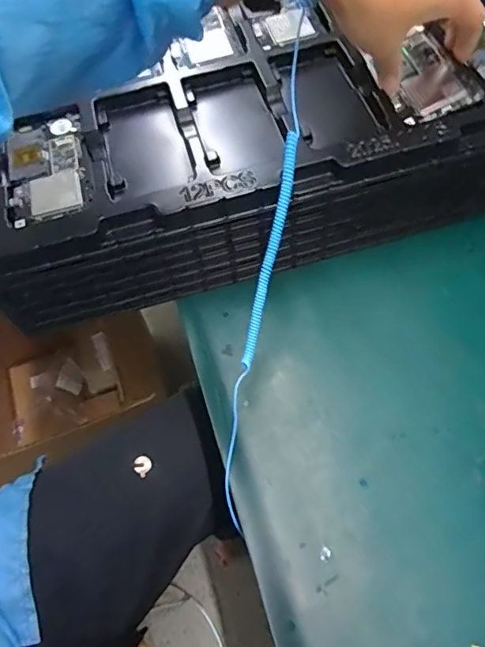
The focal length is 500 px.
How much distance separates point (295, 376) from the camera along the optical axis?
1.468 ft

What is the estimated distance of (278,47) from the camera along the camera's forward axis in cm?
48.5

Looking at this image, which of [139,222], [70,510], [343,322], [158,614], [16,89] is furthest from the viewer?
[158,614]

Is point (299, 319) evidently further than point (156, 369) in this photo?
No

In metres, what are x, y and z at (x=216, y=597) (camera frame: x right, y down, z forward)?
(-0.053, 0.552, 1.018)

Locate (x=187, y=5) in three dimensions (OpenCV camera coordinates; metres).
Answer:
(-0.033, -0.193, 0.306)

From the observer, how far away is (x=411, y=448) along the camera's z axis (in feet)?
1.324

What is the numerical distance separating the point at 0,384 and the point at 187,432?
682 millimetres

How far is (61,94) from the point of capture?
0.345m

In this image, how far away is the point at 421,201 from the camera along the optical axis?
0.466m

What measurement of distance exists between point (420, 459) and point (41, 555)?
0.372 m

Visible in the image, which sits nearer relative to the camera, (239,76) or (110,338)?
(239,76)

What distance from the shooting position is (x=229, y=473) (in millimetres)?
409

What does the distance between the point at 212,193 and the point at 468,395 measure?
268mm

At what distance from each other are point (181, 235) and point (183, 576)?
0.850 metres

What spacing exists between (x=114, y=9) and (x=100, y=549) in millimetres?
469

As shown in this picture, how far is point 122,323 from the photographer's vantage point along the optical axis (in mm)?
1087

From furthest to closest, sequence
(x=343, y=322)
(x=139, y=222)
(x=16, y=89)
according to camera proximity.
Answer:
(x=343, y=322) → (x=139, y=222) → (x=16, y=89)

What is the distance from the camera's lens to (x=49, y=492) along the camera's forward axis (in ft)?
1.732

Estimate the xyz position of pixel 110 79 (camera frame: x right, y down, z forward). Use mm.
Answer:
(-92, -170, 353)

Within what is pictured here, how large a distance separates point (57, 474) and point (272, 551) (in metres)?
0.271

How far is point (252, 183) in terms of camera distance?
0.405m
